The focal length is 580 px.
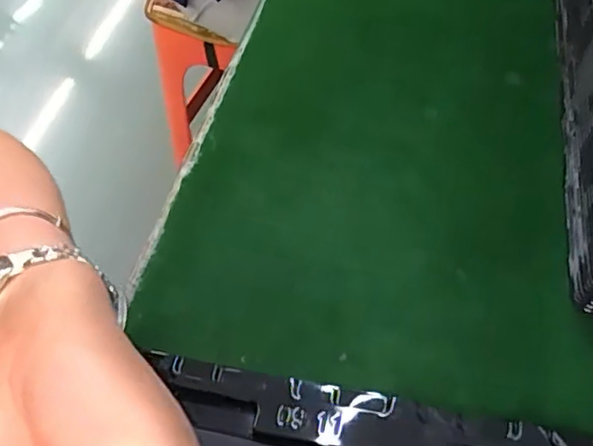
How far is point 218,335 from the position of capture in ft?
0.992

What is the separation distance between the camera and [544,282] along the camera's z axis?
0.314 metres

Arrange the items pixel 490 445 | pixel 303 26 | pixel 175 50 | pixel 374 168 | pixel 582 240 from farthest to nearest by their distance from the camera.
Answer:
pixel 175 50 > pixel 303 26 > pixel 374 168 > pixel 582 240 > pixel 490 445

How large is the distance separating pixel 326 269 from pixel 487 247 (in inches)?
3.75

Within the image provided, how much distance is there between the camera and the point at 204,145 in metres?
0.378

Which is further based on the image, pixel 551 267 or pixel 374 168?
pixel 374 168

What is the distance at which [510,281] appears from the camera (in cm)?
31.8

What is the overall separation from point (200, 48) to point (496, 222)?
2.247 ft

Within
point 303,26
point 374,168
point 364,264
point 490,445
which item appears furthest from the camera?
point 303,26

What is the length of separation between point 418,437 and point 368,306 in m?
0.075

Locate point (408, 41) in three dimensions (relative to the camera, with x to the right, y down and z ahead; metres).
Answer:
(0.083, -0.134, 0.416)

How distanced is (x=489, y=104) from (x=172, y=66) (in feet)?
2.371

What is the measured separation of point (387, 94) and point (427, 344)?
0.173m

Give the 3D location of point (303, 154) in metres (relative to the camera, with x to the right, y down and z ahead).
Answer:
(0.005, -0.044, 0.370)

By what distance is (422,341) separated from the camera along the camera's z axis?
30.2 centimetres

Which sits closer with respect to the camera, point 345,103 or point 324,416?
point 324,416

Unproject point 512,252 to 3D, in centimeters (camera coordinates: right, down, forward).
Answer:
(12.5, 1.7, 33.0)

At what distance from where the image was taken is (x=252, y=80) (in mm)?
410

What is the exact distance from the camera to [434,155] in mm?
367

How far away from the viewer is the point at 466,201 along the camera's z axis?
351 millimetres

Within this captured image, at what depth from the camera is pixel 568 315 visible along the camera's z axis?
0.304 meters

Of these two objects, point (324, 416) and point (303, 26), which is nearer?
point (324, 416)
